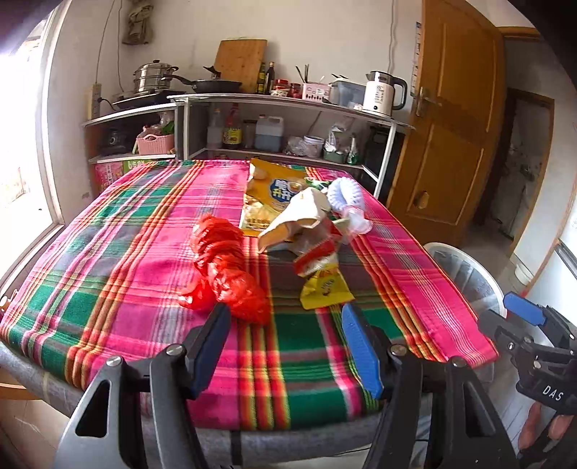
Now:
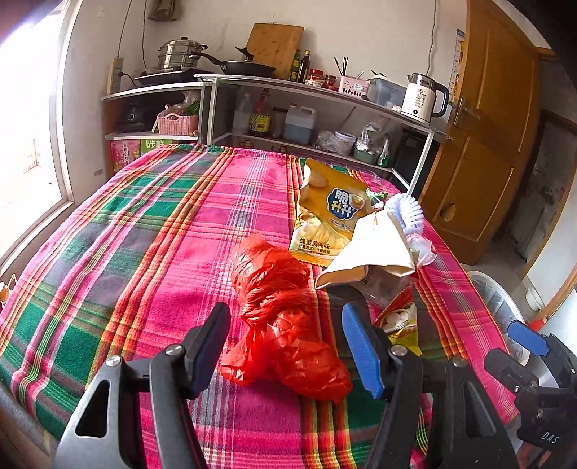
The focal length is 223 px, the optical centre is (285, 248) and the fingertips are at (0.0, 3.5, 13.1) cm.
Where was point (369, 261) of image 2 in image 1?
[285, 221]
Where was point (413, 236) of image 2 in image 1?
[349, 209]
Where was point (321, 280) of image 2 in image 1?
[261, 245]
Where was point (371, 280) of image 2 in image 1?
[300, 240]
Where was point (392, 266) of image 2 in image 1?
[302, 220]
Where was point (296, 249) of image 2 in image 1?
[244, 227]
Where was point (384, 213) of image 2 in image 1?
[308, 189]
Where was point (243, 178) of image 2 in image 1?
[210, 183]
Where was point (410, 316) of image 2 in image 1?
[330, 261]
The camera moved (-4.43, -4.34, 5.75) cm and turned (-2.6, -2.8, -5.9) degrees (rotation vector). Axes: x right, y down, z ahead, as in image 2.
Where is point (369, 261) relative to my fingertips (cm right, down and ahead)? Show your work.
Same point in image 1: (285, 221)
Lens distortion: small
With the camera's turn undone = (285, 221) rotated by (2.6, 2.8, 5.9) degrees = (299, 211)
Shift in x = 299 - 369 = -70 px
Pixels from centre = 299 - 285 = 14 px
Depth = (focal length * move right - pixels from centre * move ahead) / shift = (223 * (-4.43) - 14 * 5.75) / (-70) = (-987.89 - 80.5) / (-70) = -1068.39 / (-70) = 15.3 cm
Right of the camera ~ 6.1 cm
Down from the camera ~ 1.0 cm
From the fingertips = (right, down, depth) - fingertips = (6.1, 1.0, 15.3) - (0.0, 3.5, 13.1) = (6.1, -2.5, 2.2) cm
Is that point where the fingertips would close? no
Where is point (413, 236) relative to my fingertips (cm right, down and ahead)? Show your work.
Same point in image 1: (349, 209)
Lens distortion: too large to triangulate
Depth ~ 22.8 cm
Right of the camera ~ 15.0 cm
Down from the camera ~ -1.4 cm
From the fingertips = (right, down, depth) - fingertips = (15.0, -1.4, 22.8) - (0.0, 3.5, 13.1) = (15.0, -4.9, 9.7) cm
Is that point where the fingertips would close? no
